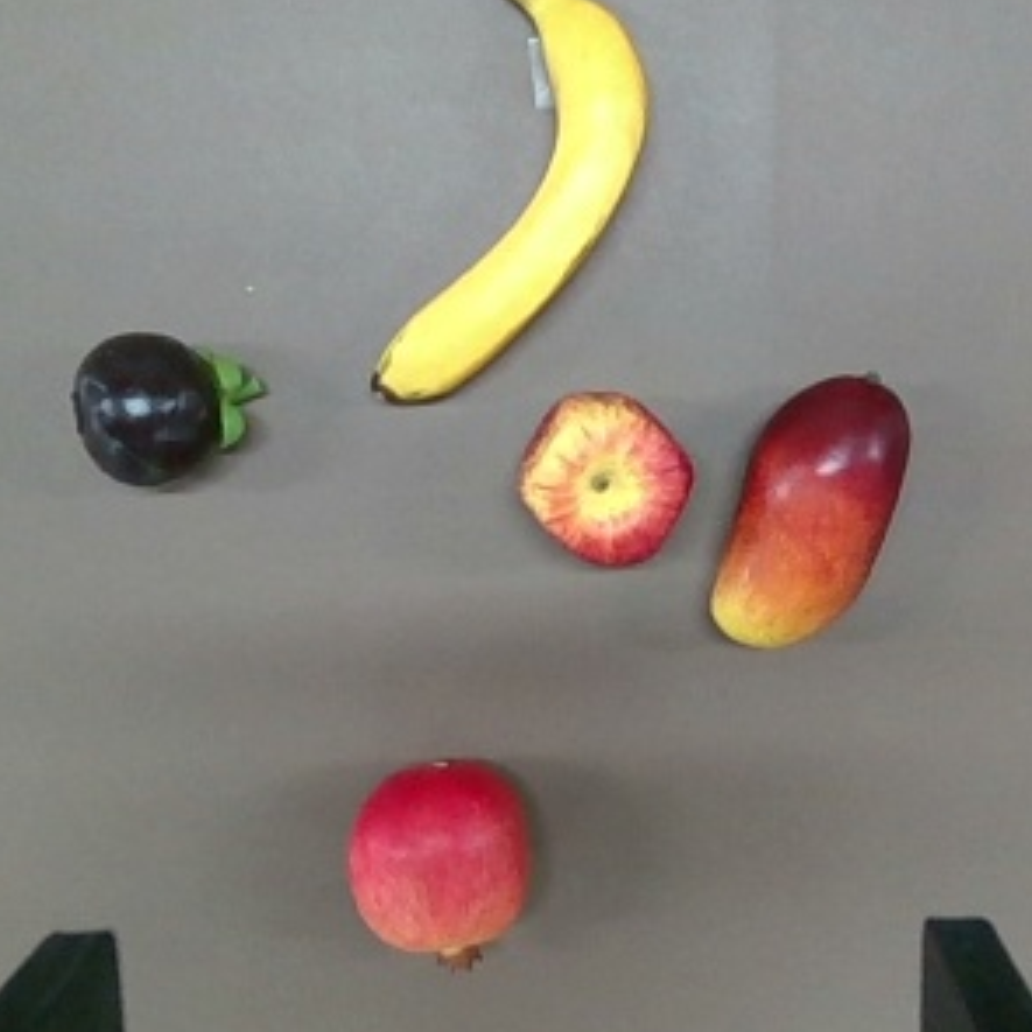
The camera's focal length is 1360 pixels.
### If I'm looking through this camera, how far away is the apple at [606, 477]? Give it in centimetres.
The depth is 54.1 cm.

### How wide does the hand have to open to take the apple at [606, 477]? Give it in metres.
Around 0.066 m across.

